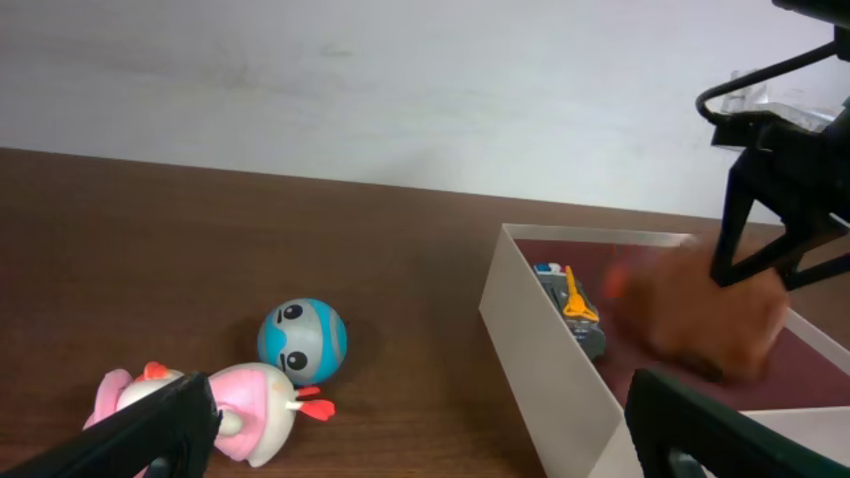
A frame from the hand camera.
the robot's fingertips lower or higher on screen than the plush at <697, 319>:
lower
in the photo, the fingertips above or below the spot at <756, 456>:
above
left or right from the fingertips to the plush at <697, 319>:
right
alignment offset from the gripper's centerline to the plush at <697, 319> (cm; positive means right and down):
19.7, 11.6
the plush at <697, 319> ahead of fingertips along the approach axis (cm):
18.2
